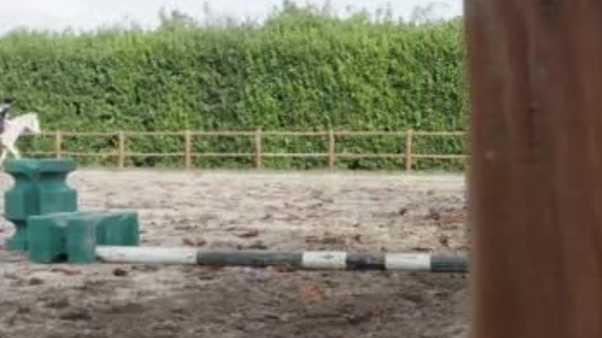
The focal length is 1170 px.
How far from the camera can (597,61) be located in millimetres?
794

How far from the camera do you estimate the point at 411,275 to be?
7.10 metres

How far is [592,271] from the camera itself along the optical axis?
793 mm

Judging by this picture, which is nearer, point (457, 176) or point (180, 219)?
point (180, 219)

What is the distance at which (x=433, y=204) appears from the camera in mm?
13220

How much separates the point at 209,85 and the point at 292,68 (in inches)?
72.2

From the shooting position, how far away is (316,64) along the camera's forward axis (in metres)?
23.5

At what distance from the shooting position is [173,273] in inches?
291

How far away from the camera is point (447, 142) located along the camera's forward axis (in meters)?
22.3

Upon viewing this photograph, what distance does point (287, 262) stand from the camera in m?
6.95

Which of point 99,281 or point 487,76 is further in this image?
point 99,281

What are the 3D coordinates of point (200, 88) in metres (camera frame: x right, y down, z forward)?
(-2.09, -1.68, 24.47)

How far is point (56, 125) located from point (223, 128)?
3.81 meters

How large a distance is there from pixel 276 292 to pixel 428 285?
2.90 ft

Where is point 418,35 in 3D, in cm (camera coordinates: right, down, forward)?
(230, -263, 2303)

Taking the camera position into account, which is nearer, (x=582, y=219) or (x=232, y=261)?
(x=582, y=219)

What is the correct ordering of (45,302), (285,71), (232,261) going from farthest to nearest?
(285,71)
(232,261)
(45,302)

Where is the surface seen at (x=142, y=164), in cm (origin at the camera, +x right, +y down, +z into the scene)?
(-328, -9, 2419)

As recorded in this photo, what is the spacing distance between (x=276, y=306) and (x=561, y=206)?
5230mm

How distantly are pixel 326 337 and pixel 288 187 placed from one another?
1171cm

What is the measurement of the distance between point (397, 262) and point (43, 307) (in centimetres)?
203

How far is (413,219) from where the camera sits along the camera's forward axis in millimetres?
11272

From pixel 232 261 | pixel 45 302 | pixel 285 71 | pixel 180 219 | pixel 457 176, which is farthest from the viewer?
pixel 285 71
